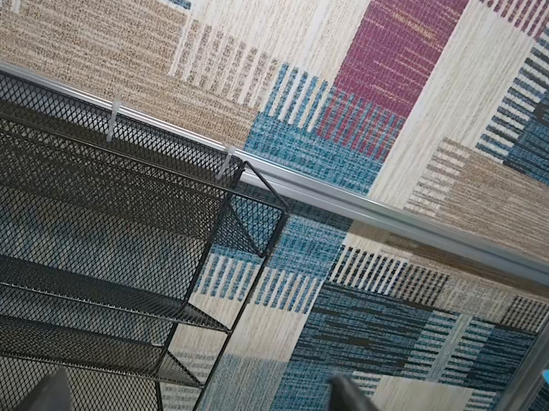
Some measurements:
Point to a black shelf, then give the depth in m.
(29, 207), 0.377 meters
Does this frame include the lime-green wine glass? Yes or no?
No.
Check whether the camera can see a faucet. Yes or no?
No.
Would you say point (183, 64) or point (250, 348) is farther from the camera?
point (250, 348)
